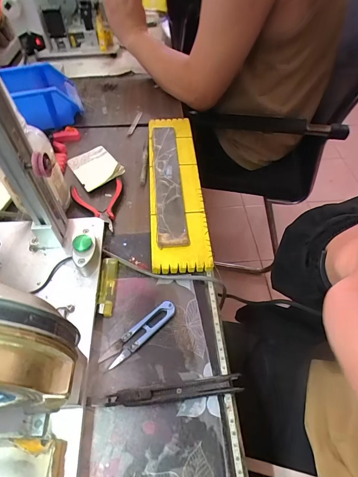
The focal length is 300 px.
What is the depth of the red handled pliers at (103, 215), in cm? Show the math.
Opposite edges: (72, 186), (112, 232)
True size across the line of sight ≈ 9.3 cm
Apparent size = √((112 - 72)² + (232 - 186)²) = 61 px
Depth = focal length × true size / apparent size = 300 × 9.3 / 61 = 45.7 cm
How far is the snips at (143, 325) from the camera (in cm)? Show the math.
Opposite edges: (98, 364), (170, 301)
True size across the line of sight ≈ 10.9 cm
Apparent size = √((170 - 98)² + (364 - 301)²) = 96 px
Depth = focal length × true size / apparent size = 300 × 10.9 / 96 = 34.1 cm
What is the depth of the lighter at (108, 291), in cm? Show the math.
Opposite edges: (111, 257), (103, 316)
True size across the line of sight ≈ 7.4 cm
Apparent size = √((111 - 103)² + (316 - 257)²) = 60 px
Depth = focal length × true size / apparent size = 300 × 7.4 / 60 = 37.0 cm
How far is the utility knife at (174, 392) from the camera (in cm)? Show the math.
Opposite edges: (87, 404), (233, 383)
True size across the line of sight ≈ 15.2 cm
Apparent size = √((233 - 87)² + (404 - 383)²) = 148 px
Depth = focal length × true size / apparent size = 300 × 15.2 / 148 = 30.8 cm
